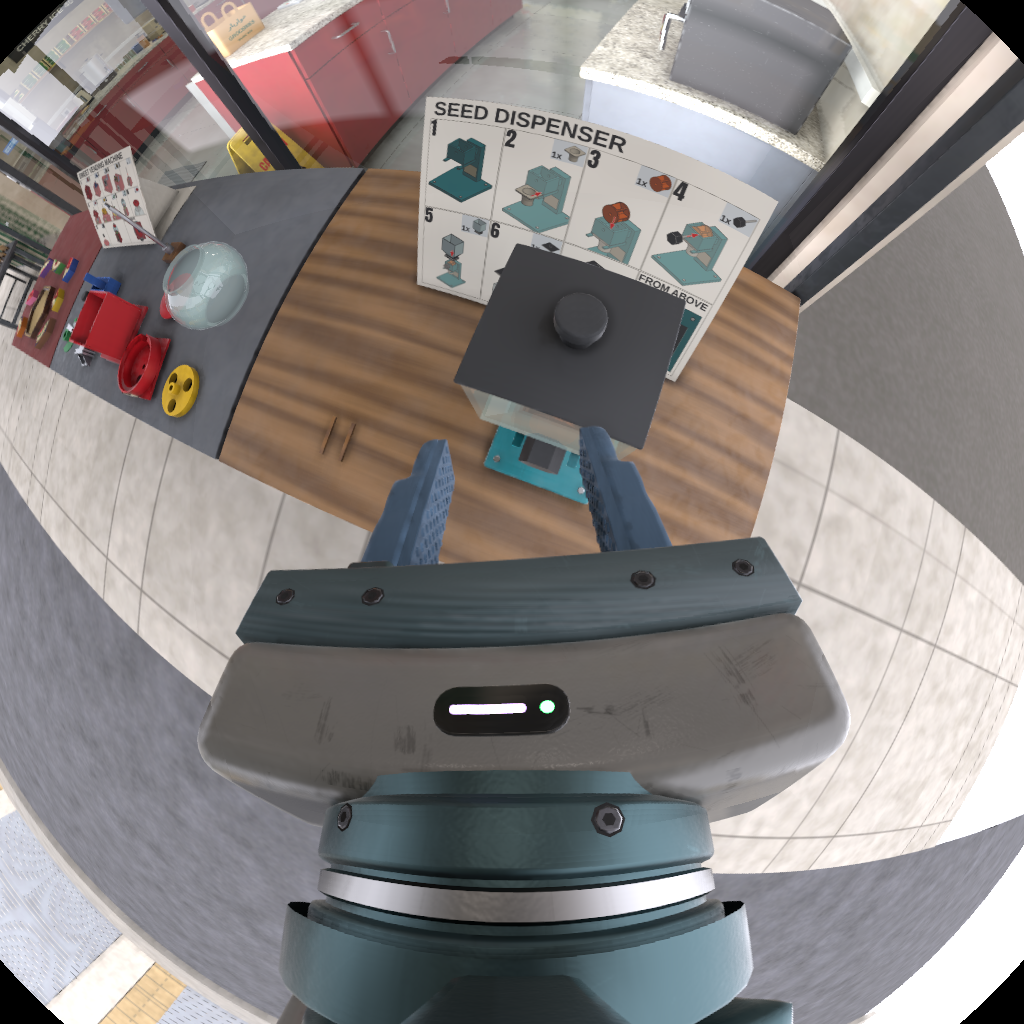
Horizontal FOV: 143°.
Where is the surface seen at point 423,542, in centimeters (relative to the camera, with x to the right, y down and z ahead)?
(-2.5, 0.9, 11.5)

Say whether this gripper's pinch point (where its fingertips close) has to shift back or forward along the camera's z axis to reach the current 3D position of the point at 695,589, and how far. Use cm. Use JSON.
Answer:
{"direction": "back", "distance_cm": 9.5}

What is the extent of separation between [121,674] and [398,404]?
258.5 centimetres

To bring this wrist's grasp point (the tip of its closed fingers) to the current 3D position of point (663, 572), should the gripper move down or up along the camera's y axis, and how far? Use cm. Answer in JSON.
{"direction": "down", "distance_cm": 3.4}

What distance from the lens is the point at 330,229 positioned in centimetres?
58.0

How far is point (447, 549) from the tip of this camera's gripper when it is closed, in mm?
416

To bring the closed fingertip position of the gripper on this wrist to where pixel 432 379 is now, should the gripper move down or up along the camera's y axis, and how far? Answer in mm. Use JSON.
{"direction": "up", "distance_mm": 169}

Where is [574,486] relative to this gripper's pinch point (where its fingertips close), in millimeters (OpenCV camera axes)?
(82, -11, 381)

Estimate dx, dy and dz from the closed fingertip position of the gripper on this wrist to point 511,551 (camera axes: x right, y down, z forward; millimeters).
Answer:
(-2, 77, 394)

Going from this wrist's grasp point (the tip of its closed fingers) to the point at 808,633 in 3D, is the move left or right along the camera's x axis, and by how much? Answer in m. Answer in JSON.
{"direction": "right", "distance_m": 0.049}

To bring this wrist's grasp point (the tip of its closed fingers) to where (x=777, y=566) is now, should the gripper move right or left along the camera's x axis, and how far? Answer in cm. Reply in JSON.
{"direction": "right", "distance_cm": 5.1}

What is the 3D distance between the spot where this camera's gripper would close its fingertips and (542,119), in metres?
0.433

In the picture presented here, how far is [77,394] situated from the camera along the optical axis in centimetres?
154.4

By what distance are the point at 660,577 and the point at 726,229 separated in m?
0.470

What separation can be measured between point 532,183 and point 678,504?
0.465 m

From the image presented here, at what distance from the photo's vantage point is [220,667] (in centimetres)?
144.4

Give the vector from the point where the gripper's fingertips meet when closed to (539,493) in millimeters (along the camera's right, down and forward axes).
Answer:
(36, -2, 393)

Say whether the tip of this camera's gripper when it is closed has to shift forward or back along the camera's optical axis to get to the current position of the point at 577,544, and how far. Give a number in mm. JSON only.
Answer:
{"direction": "forward", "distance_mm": 390}

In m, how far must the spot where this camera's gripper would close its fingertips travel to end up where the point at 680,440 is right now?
0.458

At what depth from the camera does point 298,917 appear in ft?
0.085
